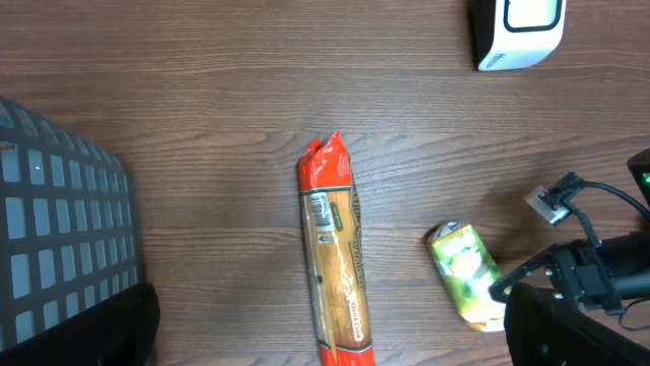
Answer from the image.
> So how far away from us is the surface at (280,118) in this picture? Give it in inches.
17.1
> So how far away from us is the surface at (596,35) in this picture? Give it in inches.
18.7
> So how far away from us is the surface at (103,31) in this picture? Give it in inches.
16.8
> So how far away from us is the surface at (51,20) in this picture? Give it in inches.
16.6
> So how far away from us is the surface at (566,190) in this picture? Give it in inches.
13.4
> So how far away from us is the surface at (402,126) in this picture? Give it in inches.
17.5
